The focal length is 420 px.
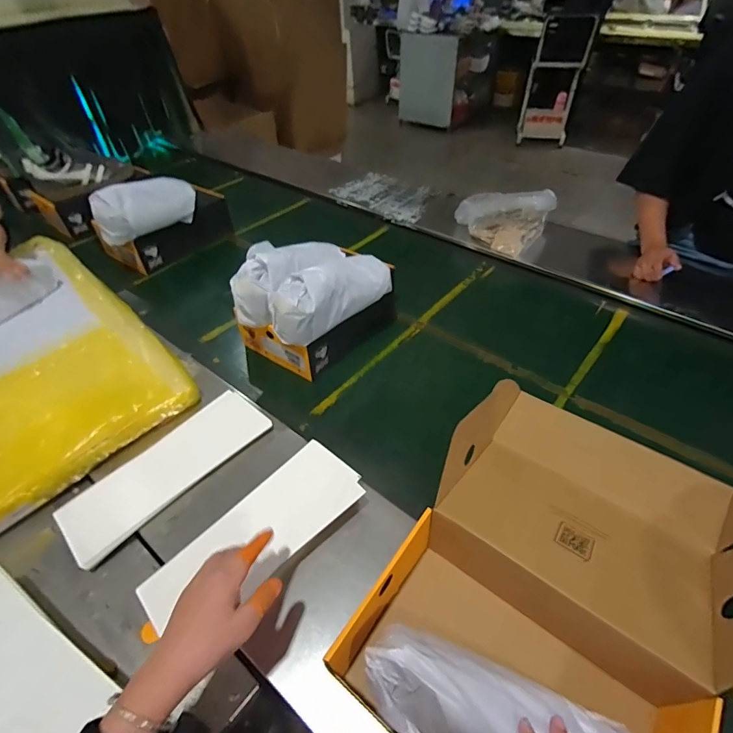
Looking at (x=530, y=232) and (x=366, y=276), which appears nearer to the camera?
(x=366, y=276)

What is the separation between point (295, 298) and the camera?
2.390 feet

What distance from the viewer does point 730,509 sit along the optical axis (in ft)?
1.862

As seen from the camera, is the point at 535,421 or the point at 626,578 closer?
the point at 626,578

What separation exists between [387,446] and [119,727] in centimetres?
62.2

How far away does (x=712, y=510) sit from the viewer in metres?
0.568

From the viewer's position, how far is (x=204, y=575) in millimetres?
431

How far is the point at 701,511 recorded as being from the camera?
569mm

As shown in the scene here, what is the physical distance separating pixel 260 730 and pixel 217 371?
0.893 metres

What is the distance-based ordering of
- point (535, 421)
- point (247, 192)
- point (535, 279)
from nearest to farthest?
point (535, 421)
point (535, 279)
point (247, 192)

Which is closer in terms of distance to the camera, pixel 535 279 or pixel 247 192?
pixel 535 279

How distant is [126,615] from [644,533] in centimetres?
69.4

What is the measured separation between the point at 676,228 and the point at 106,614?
4.905ft

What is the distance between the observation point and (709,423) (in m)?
1.092

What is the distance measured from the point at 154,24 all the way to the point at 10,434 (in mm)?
2046

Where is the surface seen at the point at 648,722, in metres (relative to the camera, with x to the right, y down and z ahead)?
(0.316, 0.399, 0.466)

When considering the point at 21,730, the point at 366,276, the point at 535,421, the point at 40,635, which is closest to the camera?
the point at 21,730

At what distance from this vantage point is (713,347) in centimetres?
108.5

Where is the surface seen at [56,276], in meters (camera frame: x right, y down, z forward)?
(-0.751, -0.217, 1.024)

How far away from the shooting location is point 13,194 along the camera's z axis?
1585 mm

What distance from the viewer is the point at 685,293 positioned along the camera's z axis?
3.879ft

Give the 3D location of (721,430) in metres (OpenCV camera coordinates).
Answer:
(0.904, 0.164, 1.070)

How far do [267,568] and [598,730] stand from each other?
15.64 inches
